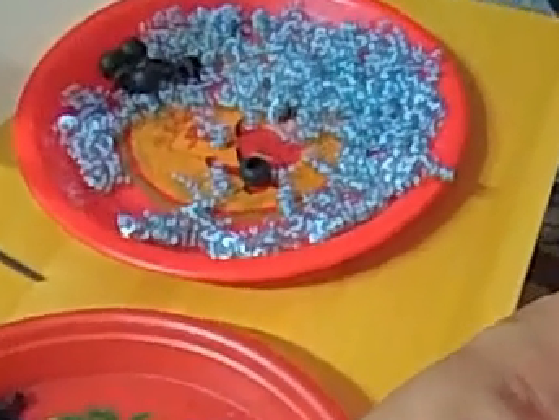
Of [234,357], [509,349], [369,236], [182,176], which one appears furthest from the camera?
[182,176]

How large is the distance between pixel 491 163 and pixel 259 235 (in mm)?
138

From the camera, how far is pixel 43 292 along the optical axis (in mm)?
458

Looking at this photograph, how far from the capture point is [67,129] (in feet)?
1.67

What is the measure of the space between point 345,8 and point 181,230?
0.629 ft

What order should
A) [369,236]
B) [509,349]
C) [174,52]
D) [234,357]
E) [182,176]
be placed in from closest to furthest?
1. [509,349]
2. [234,357]
3. [369,236]
4. [182,176]
5. [174,52]

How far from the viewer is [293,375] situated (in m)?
0.40

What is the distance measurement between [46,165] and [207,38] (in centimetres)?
13.4

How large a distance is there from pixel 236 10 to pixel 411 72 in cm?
12.3

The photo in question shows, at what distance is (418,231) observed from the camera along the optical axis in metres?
0.46

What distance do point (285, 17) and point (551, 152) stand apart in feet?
0.59

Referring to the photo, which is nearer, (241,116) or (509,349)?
(509,349)

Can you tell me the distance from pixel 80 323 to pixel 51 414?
0.144 ft

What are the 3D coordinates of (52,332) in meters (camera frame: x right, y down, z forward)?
(-0.096, 0.052, 0.410)

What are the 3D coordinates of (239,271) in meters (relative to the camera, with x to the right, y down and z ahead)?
(-0.018, 0.028, 0.437)

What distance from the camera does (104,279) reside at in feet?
1.46

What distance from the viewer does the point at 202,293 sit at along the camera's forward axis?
0.44 metres

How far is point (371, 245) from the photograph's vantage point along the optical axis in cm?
44.4

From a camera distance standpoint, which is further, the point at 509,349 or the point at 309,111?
the point at 309,111

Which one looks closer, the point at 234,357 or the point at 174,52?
the point at 234,357

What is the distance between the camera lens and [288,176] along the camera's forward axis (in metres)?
0.49

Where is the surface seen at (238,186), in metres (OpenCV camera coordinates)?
(-0.021, -0.012, 0.494)

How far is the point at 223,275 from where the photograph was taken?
0.44 meters
